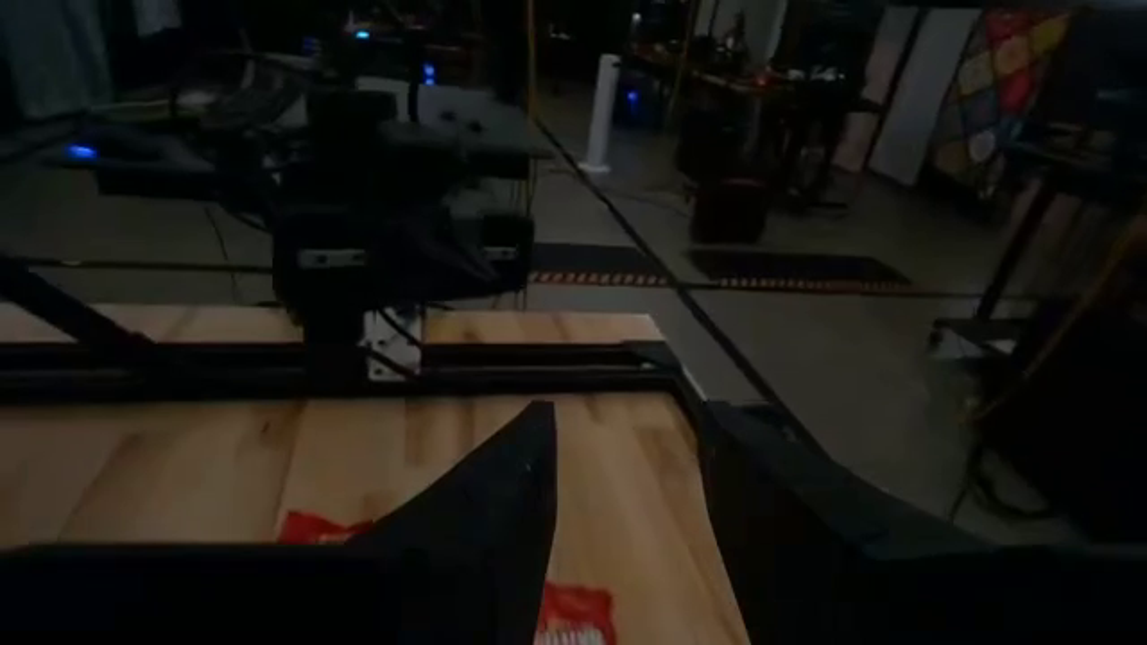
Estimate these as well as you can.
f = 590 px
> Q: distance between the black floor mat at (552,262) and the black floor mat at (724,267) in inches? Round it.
~40 inches
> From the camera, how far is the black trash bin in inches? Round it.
~146 inches
